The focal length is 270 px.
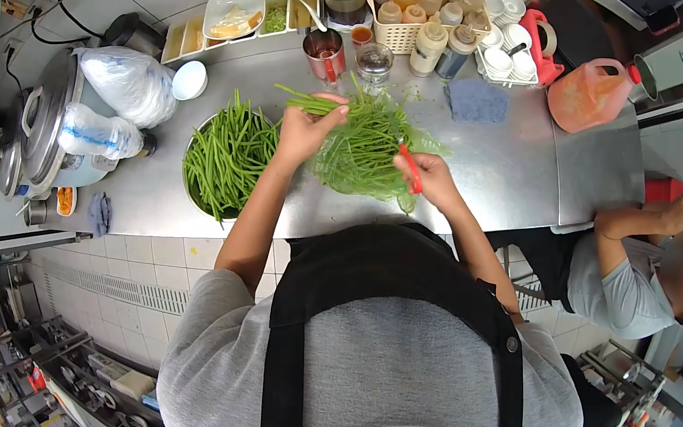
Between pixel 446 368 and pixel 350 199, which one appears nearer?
pixel 446 368

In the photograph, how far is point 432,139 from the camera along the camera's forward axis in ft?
1.755

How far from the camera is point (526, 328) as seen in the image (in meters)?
0.285

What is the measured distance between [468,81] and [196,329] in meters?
0.678

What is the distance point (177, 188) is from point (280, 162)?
1.435 ft

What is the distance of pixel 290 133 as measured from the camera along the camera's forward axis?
1.151ft

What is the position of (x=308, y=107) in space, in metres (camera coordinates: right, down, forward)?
(-0.044, -0.144, 0.349)

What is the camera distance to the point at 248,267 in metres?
0.383

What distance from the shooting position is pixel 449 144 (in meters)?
0.564

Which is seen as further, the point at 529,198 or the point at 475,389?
the point at 529,198

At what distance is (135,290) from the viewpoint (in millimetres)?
1530

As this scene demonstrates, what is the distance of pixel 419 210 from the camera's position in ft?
2.464

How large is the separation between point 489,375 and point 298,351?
0.499 feet

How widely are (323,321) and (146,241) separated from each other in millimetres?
1852

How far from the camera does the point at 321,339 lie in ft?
0.632

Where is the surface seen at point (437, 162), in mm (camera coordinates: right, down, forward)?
(147, -76, 392)

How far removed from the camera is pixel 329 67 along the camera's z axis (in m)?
0.483

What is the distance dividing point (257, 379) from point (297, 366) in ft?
0.105

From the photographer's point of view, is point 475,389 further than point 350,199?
No

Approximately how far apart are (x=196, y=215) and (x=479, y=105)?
740mm

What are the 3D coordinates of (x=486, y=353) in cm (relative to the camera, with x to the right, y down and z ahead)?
(12.1, 11.7, 18.2)
